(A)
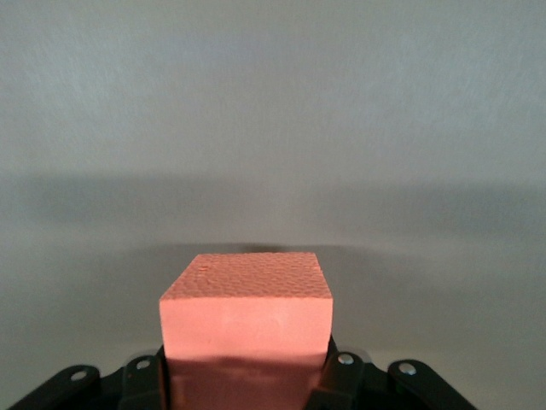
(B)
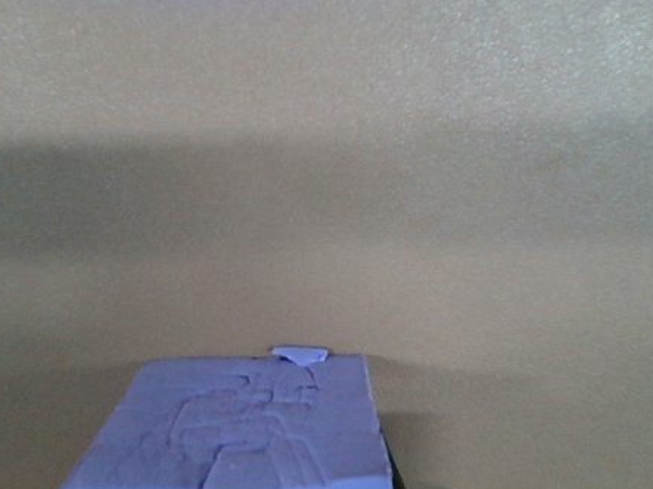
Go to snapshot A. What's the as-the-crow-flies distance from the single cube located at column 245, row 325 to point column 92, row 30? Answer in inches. 7.3 in
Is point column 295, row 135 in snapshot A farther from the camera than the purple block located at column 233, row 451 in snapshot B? yes
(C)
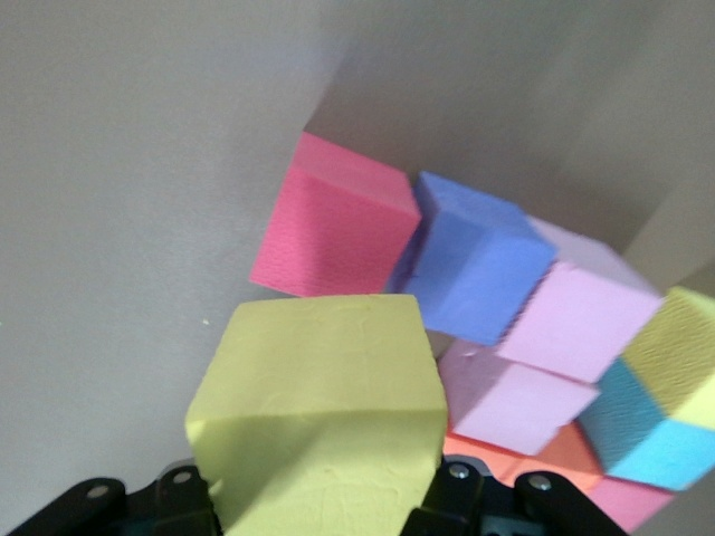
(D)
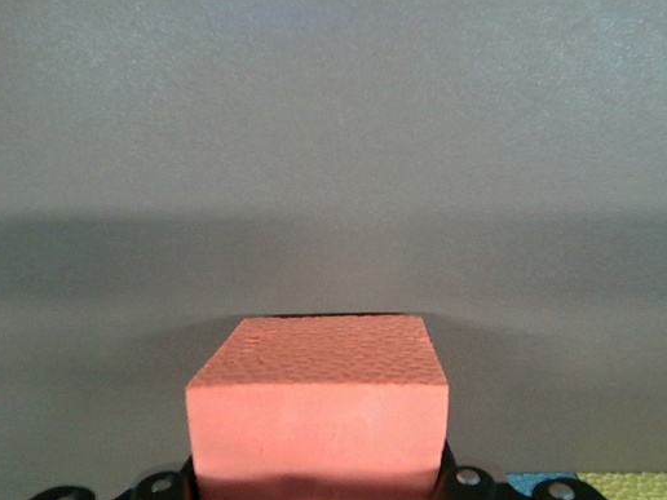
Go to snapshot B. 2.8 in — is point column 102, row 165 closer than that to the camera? no
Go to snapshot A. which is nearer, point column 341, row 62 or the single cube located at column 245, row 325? the single cube located at column 245, row 325
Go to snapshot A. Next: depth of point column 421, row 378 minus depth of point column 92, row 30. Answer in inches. -3.4 in
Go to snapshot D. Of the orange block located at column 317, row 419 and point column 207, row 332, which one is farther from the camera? point column 207, row 332
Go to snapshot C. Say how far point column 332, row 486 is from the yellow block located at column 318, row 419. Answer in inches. 0.8 in
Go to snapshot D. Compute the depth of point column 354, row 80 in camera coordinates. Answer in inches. 6.3 in
